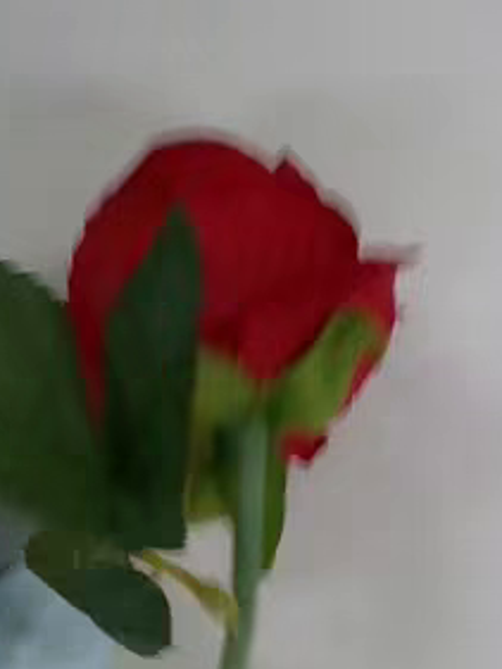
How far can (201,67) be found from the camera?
26.3 centimetres

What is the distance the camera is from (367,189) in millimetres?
258

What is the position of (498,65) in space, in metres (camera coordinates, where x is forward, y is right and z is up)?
(0.264, 0.069, 0.075)

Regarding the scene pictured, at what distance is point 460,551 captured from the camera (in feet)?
0.80

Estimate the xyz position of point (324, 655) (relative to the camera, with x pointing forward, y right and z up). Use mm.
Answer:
(238, 19, -83)

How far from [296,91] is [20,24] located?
3.11 inches

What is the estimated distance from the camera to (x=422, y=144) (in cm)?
26.0

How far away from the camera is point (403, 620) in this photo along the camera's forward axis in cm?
24.0

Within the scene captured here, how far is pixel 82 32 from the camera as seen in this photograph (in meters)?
0.27

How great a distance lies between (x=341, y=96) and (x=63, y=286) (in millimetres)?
93

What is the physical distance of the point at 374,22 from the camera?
266mm

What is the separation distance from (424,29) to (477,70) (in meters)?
0.02

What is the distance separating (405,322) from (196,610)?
9.4 centimetres

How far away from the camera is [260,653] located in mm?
238

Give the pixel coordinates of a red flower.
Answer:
[241,286]
